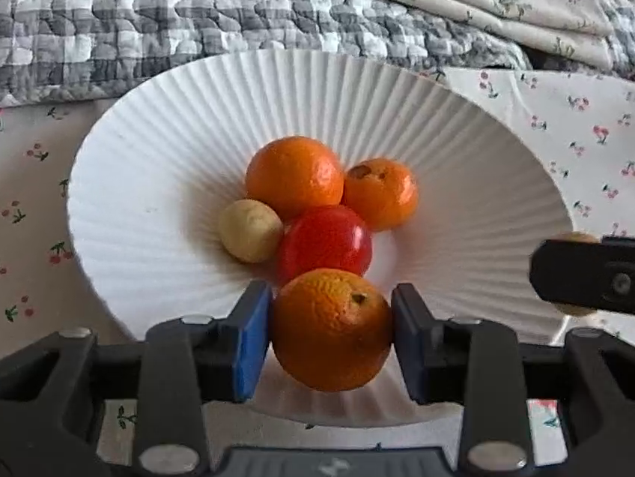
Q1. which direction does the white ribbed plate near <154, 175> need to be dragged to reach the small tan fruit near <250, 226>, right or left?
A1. Right

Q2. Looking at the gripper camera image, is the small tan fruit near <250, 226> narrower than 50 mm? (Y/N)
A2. Y

